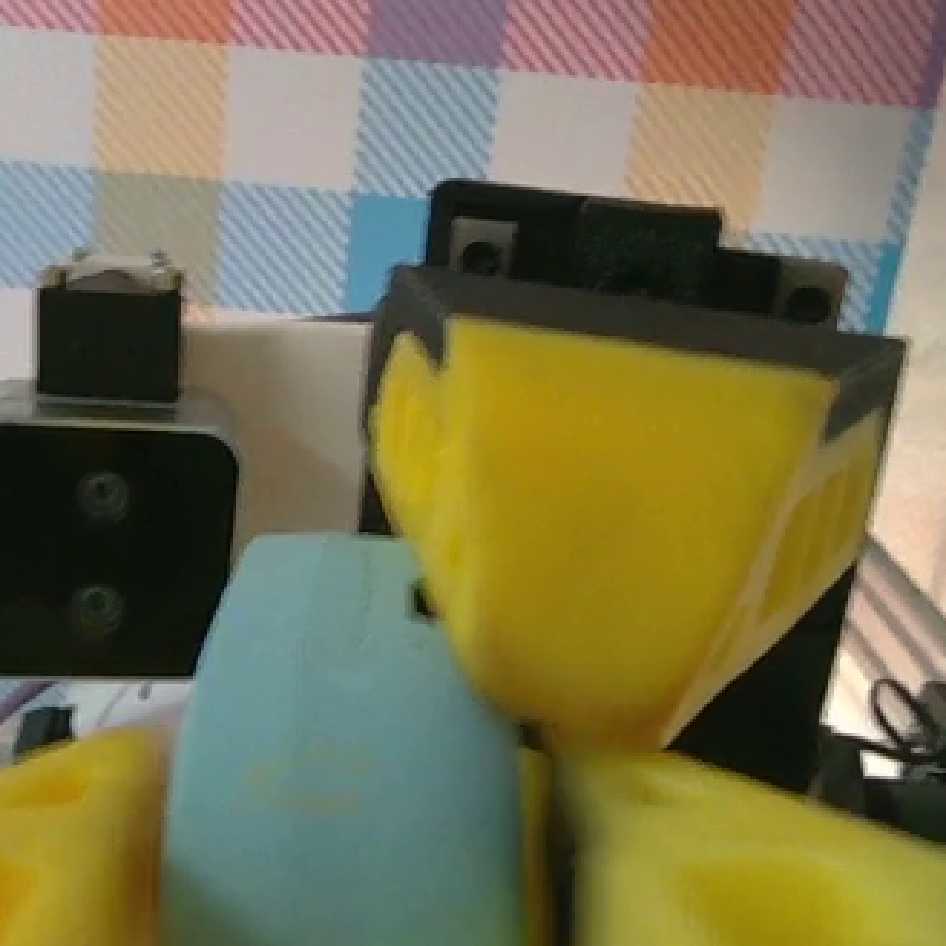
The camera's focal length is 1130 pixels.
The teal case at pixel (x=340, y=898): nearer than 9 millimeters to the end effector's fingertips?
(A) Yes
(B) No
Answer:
(B) No
